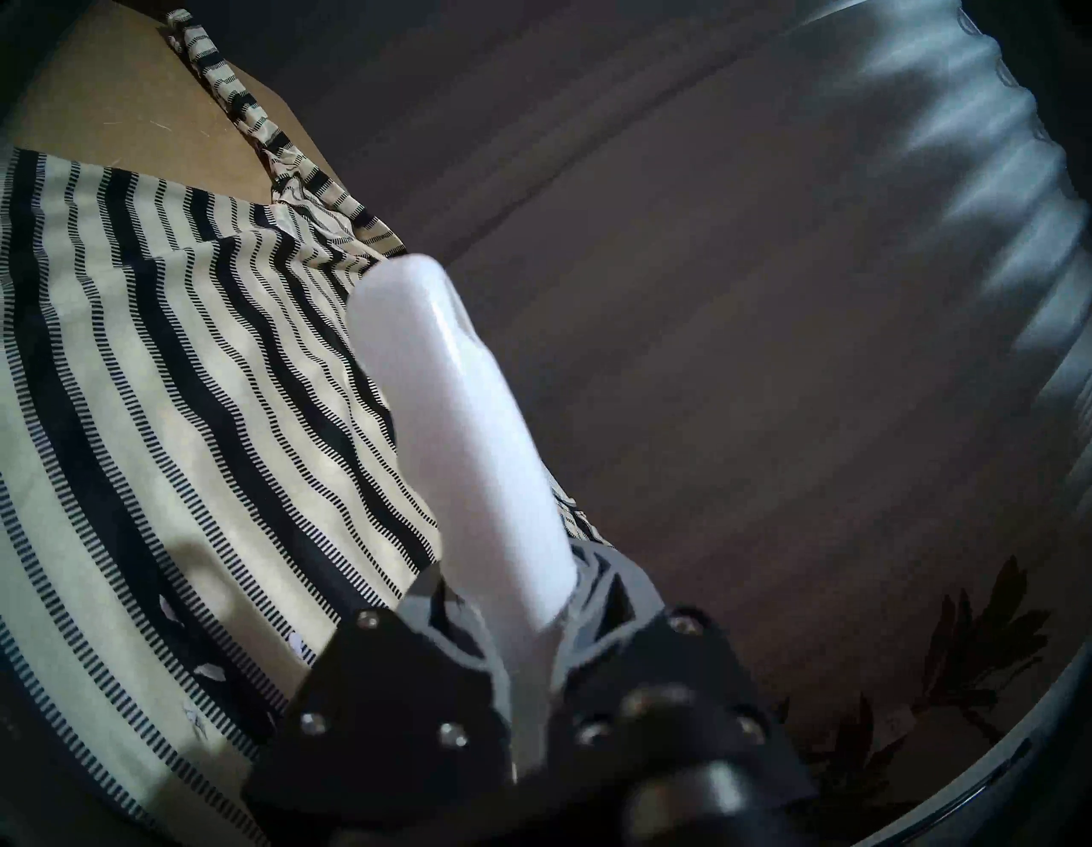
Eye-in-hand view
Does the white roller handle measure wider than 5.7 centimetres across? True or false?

False.

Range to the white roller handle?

8.5 centimetres.

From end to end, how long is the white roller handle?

9.1 centimetres.

